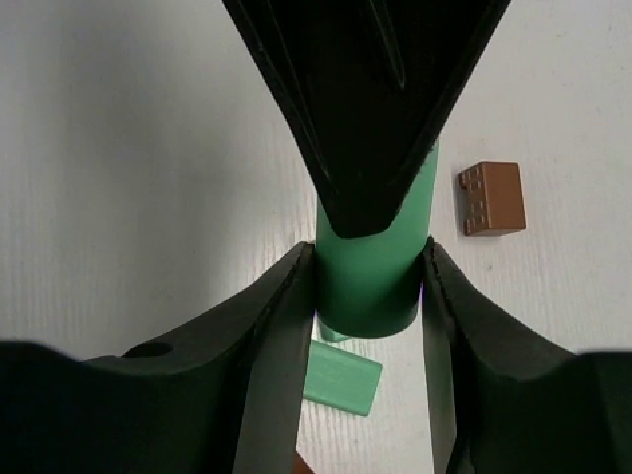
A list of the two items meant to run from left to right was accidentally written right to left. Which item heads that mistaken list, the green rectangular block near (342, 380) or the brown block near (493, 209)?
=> The brown block.
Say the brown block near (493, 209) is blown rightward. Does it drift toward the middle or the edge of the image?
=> The edge.
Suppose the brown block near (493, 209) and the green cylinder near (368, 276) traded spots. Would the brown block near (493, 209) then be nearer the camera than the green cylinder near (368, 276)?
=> Yes.
